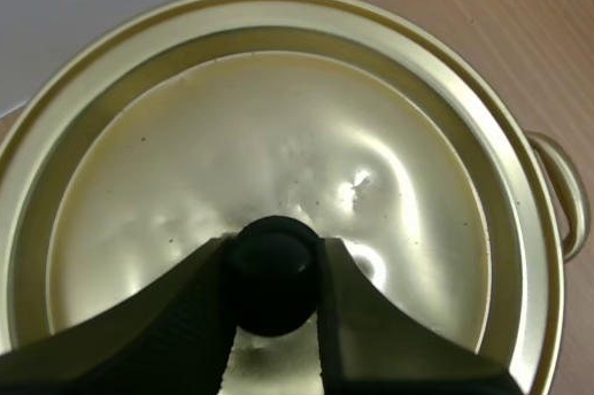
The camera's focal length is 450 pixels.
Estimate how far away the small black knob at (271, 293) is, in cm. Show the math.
Actual size ≈ 3.1 cm
Edge pixels: (271, 217), (271, 335)
Size in pixels = 335 − 217 = 118 px
Depth = focal length × actual size ÷ size in pixels = 450 × 3.1 ÷ 118 = 11.8 cm
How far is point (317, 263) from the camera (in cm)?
11.1
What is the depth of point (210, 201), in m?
0.144
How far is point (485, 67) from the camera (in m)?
0.259
